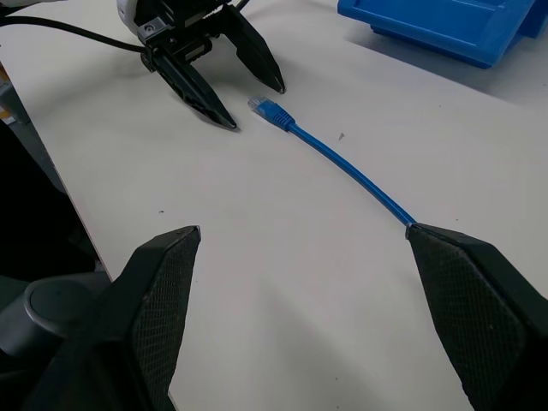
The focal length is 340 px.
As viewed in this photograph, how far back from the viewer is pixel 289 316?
16.1 cm

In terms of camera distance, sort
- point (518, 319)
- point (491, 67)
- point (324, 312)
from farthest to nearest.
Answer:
1. point (491, 67)
2. point (324, 312)
3. point (518, 319)

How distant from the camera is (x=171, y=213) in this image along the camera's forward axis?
0.703ft

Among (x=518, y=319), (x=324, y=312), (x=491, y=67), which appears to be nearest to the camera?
(x=518, y=319)

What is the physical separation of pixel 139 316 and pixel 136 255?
2.0cm

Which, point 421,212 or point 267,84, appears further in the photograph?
point 267,84

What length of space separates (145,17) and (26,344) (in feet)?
0.986

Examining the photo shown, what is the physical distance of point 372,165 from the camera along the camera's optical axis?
20.4cm

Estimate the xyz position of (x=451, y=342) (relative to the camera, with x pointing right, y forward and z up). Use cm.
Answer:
(4.2, 7.7, -3.2)

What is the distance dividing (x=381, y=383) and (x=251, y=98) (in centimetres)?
20.6

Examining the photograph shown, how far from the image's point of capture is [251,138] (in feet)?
0.777

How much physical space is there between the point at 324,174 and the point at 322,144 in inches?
0.88

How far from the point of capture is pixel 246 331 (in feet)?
0.522

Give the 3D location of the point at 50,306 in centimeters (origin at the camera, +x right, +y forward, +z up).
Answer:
(-21.3, 32.4, -9.8)

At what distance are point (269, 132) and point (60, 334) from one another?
0.883 feet

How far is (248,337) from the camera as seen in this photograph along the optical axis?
15.7 centimetres

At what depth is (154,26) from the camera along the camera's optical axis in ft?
0.776

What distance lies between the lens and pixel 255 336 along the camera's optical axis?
0.157 metres

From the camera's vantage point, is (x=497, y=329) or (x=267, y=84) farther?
(x=267, y=84)

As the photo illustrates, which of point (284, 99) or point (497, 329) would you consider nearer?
point (497, 329)

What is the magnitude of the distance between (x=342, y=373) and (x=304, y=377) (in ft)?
0.054

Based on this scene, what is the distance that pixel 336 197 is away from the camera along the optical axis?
0.195 metres

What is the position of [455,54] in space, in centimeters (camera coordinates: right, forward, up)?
(13.2, 23.7, 10.7)
